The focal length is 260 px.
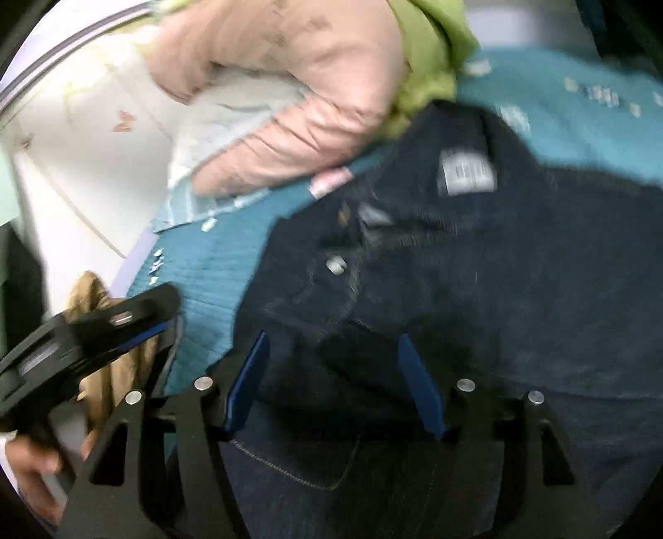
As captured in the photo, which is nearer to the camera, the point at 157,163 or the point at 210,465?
the point at 210,465

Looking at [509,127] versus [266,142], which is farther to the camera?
[266,142]

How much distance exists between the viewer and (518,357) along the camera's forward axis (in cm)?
10.8

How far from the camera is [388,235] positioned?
19.8cm

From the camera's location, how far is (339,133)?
28.6cm

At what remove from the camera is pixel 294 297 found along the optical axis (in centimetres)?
21.2

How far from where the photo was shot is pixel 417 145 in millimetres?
205

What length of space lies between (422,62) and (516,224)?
11.68 inches

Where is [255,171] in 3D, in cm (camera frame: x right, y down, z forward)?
(-12.5, -16.1, 38.3)

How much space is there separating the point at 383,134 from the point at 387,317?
27.6cm

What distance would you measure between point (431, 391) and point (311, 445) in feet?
0.37

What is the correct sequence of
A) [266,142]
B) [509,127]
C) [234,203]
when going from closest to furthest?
[509,127] < [266,142] < [234,203]

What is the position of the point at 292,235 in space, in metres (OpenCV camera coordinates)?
(-0.042, -0.038, 0.271)

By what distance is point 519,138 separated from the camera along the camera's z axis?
190mm

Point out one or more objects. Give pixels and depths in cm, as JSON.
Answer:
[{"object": "jeans", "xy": [497, 270], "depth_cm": 14.0}, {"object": "white label", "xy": [466, 171], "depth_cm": 20.1}]

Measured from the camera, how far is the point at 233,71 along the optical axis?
313 millimetres

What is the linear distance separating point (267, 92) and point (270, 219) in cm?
20.4

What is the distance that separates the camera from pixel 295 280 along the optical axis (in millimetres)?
224
